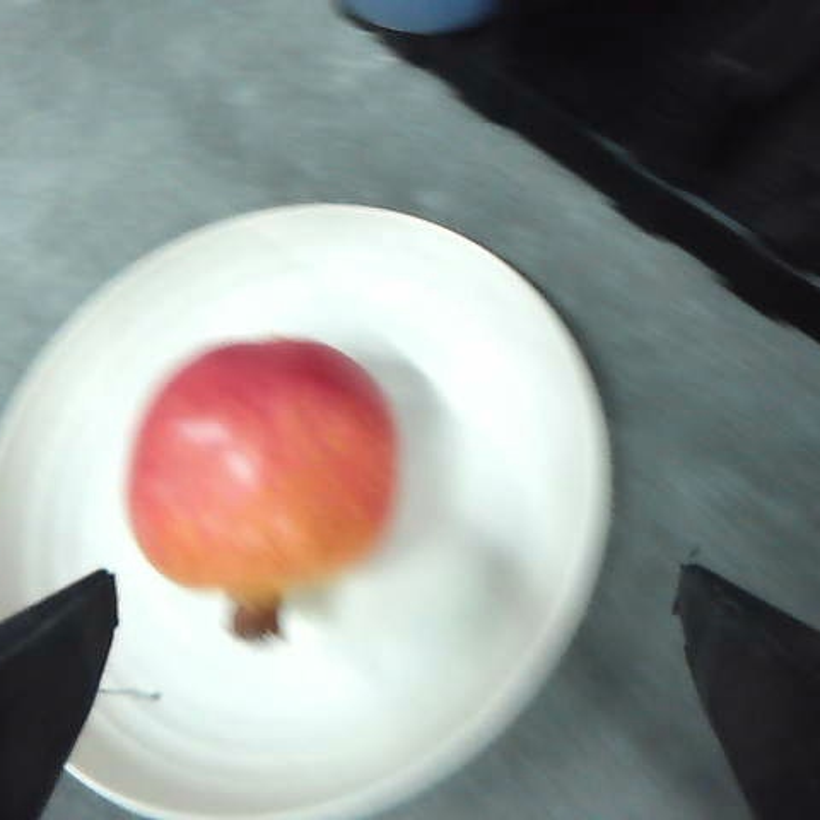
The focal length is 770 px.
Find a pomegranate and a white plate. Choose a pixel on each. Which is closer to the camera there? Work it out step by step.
Pomegranate: pixel (263, 470), depth: about 19.7 cm
White plate: pixel (404, 667), depth: about 23.4 cm
Depths: 19.7 < 23.4
Closer to the camera: pomegranate
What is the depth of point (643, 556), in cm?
23.5
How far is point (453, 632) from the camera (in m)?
0.233
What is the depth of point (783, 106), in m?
0.261
